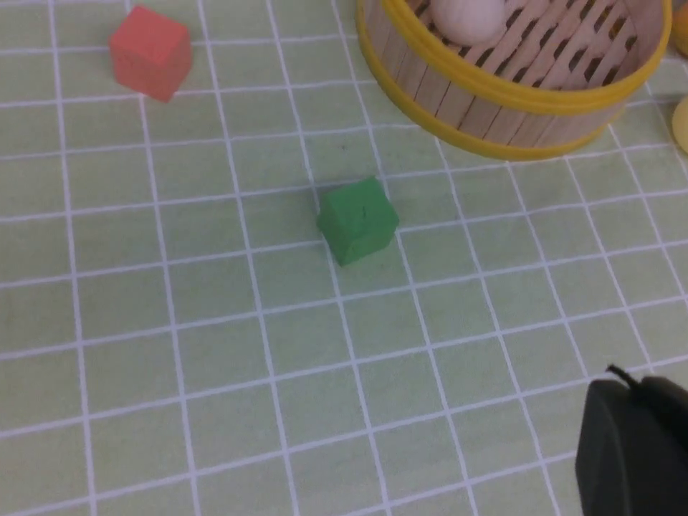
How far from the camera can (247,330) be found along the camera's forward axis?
376 mm

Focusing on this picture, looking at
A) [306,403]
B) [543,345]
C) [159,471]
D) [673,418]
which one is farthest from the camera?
[543,345]

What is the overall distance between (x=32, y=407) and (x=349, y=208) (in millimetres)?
198

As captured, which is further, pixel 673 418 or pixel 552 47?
pixel 552 47

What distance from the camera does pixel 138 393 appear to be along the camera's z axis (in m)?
0.350

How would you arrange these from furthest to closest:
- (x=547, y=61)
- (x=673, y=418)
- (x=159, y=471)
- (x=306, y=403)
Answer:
(x=547, y=61), (x=306, y=403), (x=159, y=471), (x=673, y=418)

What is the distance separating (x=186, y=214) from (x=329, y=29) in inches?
7.28

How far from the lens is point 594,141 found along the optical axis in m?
0.493

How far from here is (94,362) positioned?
353 millimetres

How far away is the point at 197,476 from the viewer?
337 millimetres

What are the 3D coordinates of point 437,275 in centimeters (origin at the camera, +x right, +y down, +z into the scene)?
(6.0, 1.1, 41.4)

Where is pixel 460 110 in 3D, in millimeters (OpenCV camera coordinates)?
(78, -99, 432)

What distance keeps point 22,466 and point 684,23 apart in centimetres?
56.1

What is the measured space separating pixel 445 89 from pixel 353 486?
0.252 meters

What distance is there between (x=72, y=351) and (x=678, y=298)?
0.388m

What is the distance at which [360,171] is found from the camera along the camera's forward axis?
0.436 meters

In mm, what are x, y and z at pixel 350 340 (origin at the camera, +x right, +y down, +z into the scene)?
(4, 49, 384)

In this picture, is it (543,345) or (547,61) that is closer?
(543,345)

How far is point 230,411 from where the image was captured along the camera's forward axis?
0.354 metres

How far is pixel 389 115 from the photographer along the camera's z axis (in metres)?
0.460

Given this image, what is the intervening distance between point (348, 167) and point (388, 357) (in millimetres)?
133

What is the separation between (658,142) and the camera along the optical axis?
0.507 m

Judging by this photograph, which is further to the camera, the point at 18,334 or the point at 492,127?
the point at 492,127
